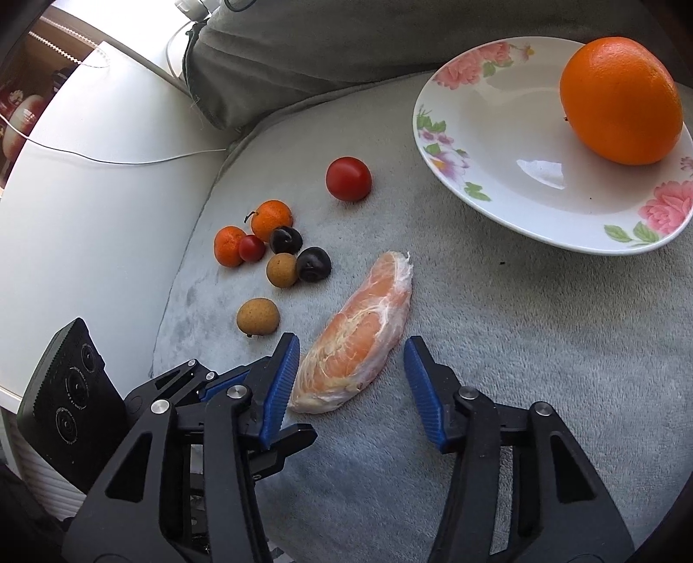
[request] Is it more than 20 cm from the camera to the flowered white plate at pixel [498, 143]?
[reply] No.
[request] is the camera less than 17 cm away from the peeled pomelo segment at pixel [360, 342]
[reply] Yes.
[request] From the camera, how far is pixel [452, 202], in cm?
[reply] 13.8
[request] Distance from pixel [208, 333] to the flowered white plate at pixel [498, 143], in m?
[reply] 0.287
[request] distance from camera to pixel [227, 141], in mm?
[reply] 412
